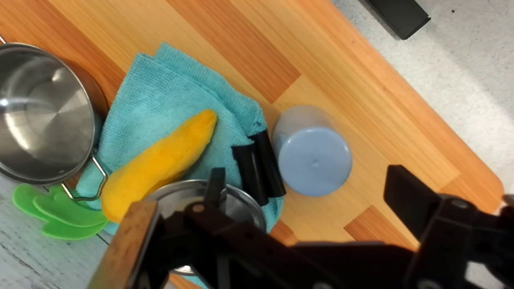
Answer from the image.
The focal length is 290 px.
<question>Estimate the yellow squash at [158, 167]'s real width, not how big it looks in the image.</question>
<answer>0.027 m.</answer>
